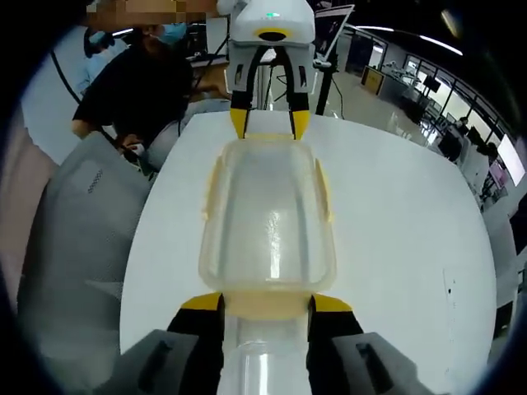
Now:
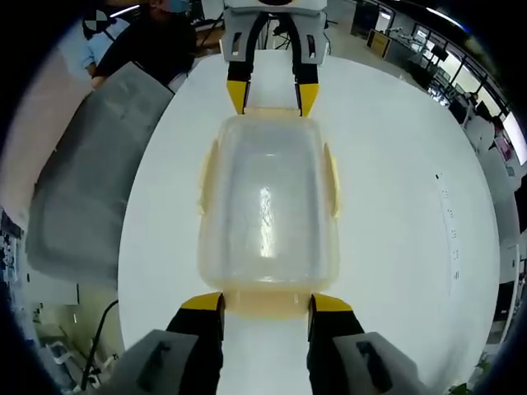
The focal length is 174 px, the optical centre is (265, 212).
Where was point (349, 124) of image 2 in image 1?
[375, 262]
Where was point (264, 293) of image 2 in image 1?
moved
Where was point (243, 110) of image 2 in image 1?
moved
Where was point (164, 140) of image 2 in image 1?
[144, 278]
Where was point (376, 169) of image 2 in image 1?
[393, 319]
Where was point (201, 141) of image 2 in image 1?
hidden
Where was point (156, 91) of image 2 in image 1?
[130, 176]
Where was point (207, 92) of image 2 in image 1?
[193, 196]
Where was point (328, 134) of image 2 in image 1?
[352, 289]
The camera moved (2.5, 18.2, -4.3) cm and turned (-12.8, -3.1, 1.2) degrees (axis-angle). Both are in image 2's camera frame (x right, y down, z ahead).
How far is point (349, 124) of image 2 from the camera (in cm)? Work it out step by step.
Match in image 1: (375, 262)
Lens distortion: too large to triangulate
Estimated depth ≈ 25.8 cm
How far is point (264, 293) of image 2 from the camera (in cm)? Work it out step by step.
Match in image 1: it moved, so can't triangulate
Estimated depth ≈ 11.0 cm
